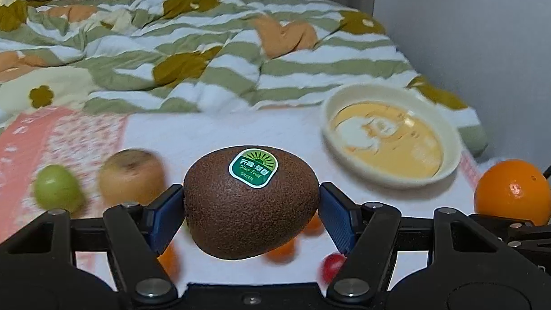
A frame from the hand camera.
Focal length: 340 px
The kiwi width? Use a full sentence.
The physical width of the kiwi comes out to 0.056 metres.
